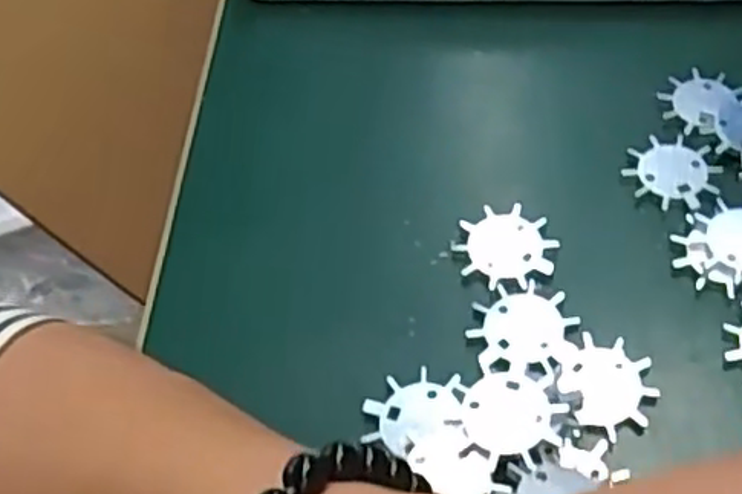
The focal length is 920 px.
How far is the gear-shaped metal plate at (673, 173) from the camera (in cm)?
38.7
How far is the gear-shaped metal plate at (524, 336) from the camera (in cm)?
34.0
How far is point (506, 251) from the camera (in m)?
0.361
